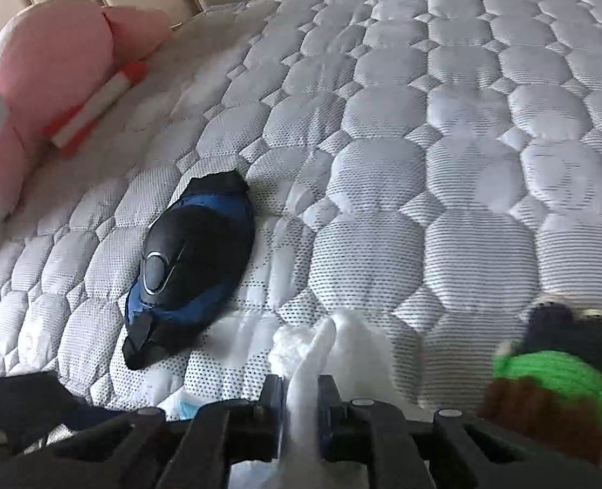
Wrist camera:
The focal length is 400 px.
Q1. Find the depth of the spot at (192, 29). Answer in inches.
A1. 22.8 in

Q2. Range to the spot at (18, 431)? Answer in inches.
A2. 5.7 in

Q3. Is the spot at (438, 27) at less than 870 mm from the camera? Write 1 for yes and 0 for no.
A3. 1

